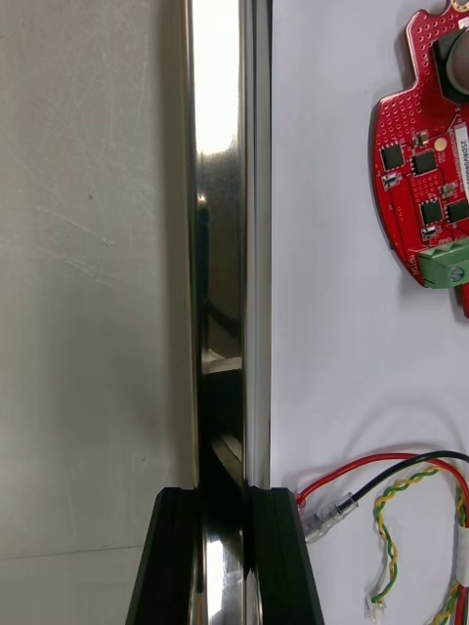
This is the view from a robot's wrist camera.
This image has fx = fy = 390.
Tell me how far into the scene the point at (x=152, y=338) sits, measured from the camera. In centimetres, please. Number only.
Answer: 11.2
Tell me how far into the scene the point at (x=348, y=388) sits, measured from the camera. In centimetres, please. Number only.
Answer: 12.5
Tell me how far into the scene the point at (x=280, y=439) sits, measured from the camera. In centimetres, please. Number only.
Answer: 13.0
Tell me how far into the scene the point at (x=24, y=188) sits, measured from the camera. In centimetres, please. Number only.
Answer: 9.8
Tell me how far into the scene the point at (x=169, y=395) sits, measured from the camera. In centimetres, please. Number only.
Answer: 11.6
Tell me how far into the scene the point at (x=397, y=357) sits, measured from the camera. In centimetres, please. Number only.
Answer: 12.6
